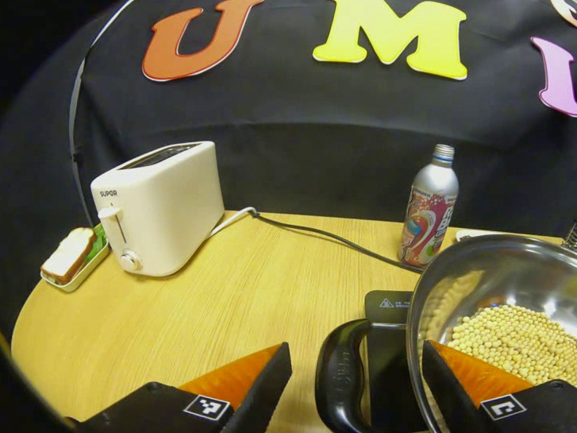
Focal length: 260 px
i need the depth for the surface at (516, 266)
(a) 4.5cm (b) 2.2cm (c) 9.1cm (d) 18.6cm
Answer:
d
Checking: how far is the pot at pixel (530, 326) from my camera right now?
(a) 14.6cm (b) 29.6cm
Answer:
a
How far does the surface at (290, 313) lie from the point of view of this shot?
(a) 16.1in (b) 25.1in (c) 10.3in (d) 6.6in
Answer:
c
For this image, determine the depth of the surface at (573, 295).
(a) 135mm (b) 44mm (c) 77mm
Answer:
a
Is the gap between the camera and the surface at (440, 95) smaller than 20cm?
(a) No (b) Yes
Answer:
a
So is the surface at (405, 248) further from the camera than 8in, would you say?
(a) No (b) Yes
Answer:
b
